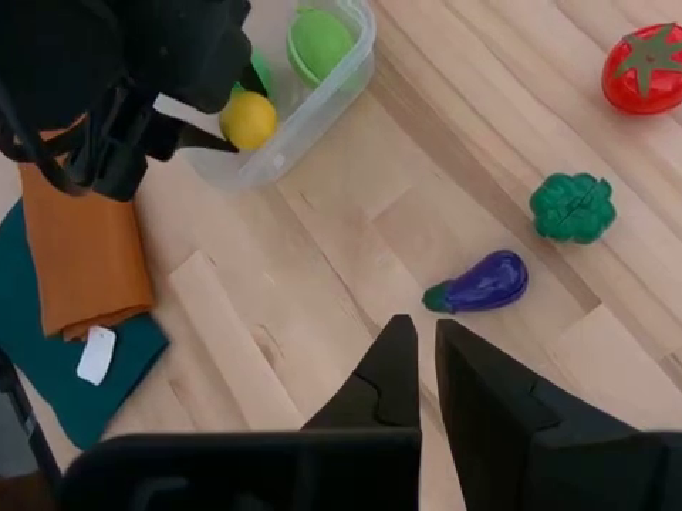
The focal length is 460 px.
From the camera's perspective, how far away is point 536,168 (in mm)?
324

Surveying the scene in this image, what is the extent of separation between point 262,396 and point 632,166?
32.6 centimetres

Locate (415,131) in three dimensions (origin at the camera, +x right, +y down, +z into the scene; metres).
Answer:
(0.059, -0.098, 0.361)

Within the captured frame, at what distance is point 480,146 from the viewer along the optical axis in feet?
1.117

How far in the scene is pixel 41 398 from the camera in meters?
0.461

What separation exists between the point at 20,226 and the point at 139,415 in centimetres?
23.0

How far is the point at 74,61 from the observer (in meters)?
0.184

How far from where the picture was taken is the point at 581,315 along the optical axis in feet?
0.988

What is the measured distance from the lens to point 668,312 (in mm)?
283

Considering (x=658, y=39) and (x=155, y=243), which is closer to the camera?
(x=658, y=39)

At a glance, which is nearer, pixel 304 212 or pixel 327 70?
pixel 327 70

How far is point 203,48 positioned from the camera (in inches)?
9.11

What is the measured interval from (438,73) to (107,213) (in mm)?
319

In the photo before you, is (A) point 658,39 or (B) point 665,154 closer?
(A) point 658,39

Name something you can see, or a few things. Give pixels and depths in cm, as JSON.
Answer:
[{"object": "red tomato", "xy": [654, 66], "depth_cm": 26.5}, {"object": "dark green broccoli", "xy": [574, 207], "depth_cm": 26.6}, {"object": "purple eggplant", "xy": [479, 281], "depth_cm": 30.3}]

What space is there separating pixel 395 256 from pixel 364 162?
0.267ft

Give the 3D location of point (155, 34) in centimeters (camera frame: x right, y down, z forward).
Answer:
(-9.0, -10.7, 23.1)

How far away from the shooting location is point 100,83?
0.196 metres
